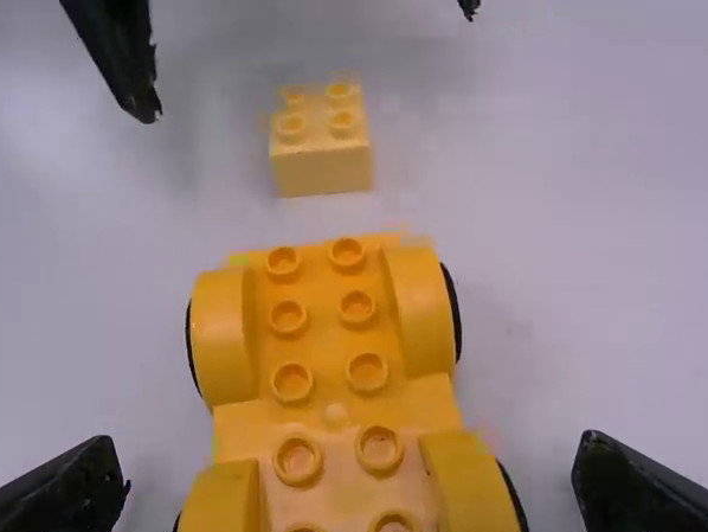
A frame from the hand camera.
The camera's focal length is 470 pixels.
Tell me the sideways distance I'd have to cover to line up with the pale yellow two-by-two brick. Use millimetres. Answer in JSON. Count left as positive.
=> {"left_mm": 8}
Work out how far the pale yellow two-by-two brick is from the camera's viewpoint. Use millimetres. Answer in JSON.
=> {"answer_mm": 146}
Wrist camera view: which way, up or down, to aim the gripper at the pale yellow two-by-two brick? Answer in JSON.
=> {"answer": "up"}
